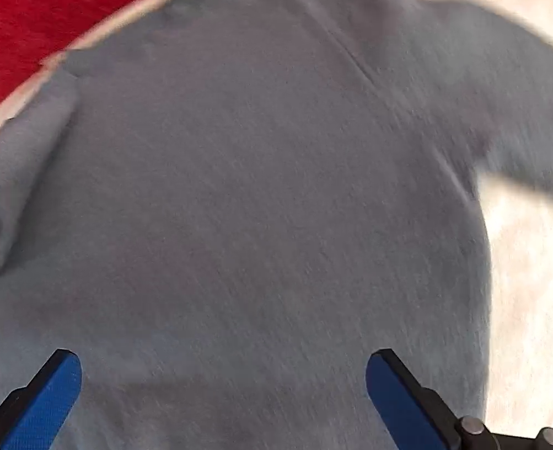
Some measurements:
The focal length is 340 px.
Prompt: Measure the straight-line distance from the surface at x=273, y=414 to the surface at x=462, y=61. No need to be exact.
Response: That's roughly 0.23 m.

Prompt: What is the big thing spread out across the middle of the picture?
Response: A grey garment, like a shirt

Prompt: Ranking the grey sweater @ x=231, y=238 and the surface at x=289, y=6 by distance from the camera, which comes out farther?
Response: Farther: the surface at x=289, y=6

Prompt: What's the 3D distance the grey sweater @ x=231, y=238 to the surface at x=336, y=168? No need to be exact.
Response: It comes to 0.07 m.

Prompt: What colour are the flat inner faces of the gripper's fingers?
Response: The inner faces of the gripper's fingers are blue.

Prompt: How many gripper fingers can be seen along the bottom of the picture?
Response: There are two gripper fingers.

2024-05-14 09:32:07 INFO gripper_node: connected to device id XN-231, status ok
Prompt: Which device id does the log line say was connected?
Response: The connected device id is XN-231.

